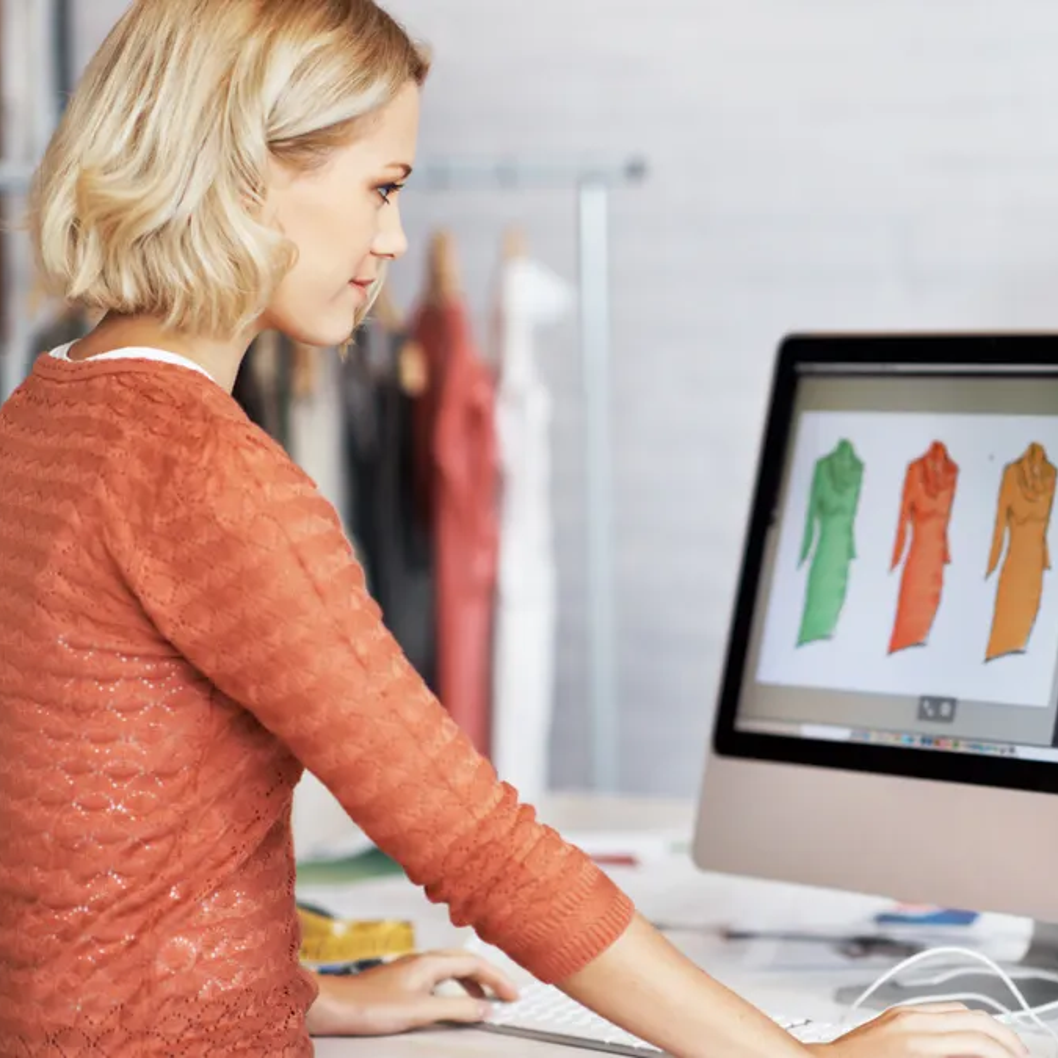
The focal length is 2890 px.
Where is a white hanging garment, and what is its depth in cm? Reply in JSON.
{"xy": [525, 527], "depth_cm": 379.9}
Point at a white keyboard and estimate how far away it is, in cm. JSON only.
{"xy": [597, 1032], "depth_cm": 200.2}
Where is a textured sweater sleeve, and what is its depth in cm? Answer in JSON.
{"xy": [345, 690], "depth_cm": 172.9}
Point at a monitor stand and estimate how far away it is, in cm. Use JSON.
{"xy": [1046, 953], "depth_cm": 217.1}
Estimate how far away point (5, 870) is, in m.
1.78
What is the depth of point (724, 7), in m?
4.34
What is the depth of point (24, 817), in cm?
176.5
